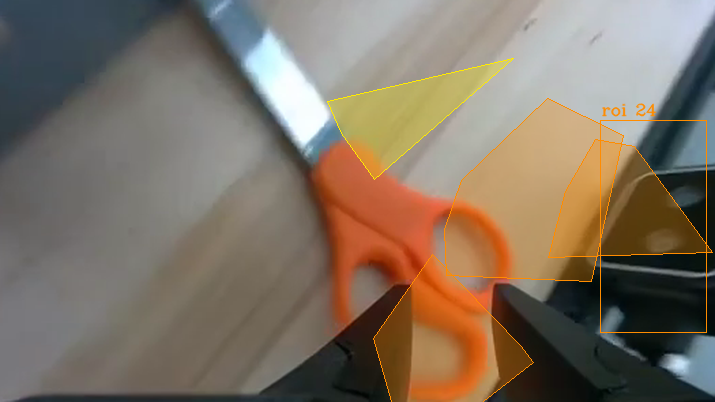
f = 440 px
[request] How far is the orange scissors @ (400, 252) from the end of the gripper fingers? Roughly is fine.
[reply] about 21 millimeters
